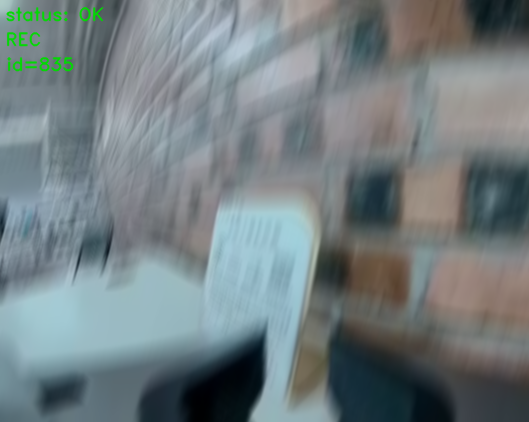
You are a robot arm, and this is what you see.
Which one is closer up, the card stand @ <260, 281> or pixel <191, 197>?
the card stand @ <260, 281>
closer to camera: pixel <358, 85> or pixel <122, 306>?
pixel <358, 85>
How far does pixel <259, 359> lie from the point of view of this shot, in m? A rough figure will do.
approx. 0.09 m
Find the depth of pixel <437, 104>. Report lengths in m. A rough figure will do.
approx. 0.10 m
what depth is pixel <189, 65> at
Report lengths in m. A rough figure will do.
approx. 0.32 m
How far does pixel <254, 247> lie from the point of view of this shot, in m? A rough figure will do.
approx. 0.15 m
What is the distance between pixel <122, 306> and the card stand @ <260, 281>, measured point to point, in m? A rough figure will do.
approx. 0.22 m
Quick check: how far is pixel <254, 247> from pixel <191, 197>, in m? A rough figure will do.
approx. 0.25 m
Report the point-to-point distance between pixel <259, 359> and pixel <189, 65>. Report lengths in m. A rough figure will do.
approx. 0.41 m
